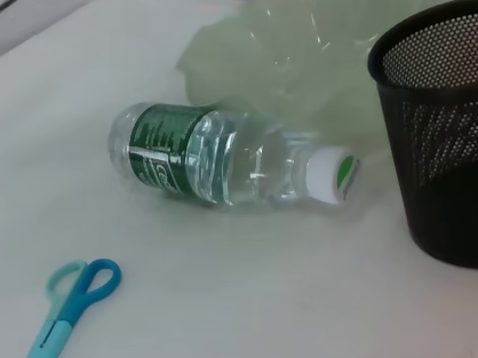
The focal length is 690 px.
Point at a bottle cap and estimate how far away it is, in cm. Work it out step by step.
Location: (332, 169)
Endpoints: (321, 201), (340, 146)
Span in pixels = sqrt((340 - 321)^2 + (201 - 146)^2) = 58 px
Actual span: about 3.1 cm
Depth = focal length * actual span / span in pixels = 690 * 3.1 / 58 = 36.9 cm
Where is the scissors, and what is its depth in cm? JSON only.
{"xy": [70, 305], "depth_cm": 42.2}
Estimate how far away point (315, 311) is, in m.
0.354
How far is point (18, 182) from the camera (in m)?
0.595
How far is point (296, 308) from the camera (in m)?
0.361
